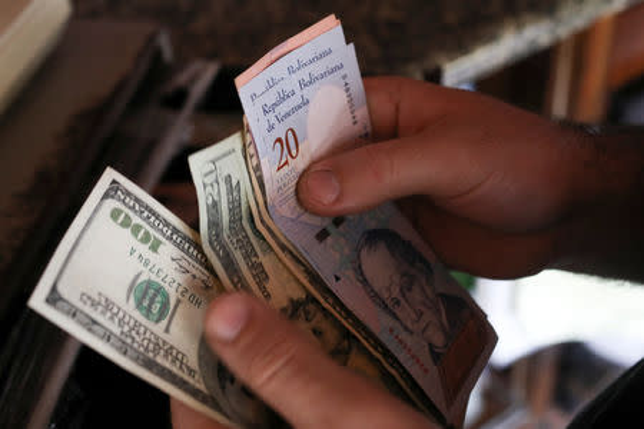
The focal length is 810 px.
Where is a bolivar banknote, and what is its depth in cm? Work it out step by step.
Position in the image: (371, 239)
Edges: (274, 62), (462, 408)
Size in pixels = √((462 - 274)² + (408 - 62)²) = 394 px
Physical size ≈ 15.2 cm
Depth = focal length · physical size / size in pixels = 810 · 15.2 / 394 = 31.2 cm
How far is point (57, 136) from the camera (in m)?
0.316
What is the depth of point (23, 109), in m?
0.331
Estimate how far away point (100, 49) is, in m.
0.364
